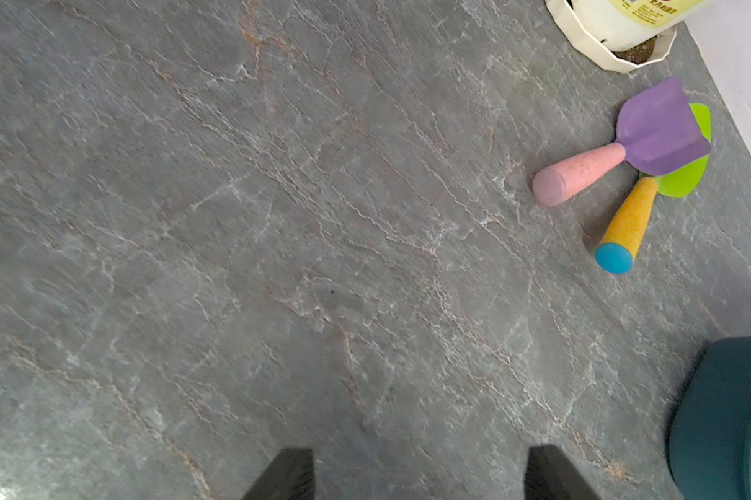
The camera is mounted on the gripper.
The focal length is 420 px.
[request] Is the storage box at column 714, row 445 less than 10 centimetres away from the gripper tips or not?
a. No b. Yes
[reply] a
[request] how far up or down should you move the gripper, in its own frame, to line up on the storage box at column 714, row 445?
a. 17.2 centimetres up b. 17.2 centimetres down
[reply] b
